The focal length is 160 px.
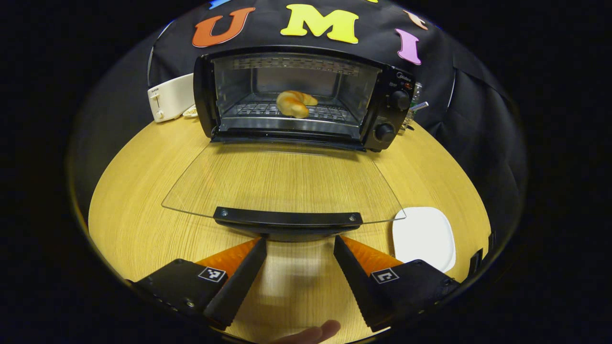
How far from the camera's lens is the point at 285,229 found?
120mm

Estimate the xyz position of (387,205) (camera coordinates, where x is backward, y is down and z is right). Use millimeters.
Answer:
(-180, 45, 112)

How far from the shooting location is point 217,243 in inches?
4.91

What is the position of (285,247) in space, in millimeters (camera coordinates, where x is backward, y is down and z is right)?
(-135, 81, -18)

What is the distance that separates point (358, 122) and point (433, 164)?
23.9cm

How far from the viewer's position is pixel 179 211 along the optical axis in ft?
0.460

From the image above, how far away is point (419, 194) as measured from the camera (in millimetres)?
200

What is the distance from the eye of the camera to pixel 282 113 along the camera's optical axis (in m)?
0.227

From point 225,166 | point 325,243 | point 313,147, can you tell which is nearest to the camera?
point 325,243

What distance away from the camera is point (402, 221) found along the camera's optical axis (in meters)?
0.155

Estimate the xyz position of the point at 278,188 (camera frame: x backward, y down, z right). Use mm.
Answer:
(-185, 18, -31)

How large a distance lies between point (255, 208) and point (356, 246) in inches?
4.52

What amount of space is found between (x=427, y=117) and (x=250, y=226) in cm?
99.9

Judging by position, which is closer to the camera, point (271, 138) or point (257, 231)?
point (257, 231)

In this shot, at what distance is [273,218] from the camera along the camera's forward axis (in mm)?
117

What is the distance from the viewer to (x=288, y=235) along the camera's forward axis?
0.122 m

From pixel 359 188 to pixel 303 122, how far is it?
13.9 centimetres

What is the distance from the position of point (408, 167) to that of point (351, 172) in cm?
13.5

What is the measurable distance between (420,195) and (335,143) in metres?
0.177

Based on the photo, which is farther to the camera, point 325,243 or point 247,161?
point 247,161

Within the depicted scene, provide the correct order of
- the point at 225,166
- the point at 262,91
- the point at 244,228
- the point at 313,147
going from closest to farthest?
the point at 244,228 < the point at 225,166 < the point at 313,147 < the point at 262,91

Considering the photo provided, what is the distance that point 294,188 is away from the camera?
18.8cm

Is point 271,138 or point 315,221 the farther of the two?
point 271,138
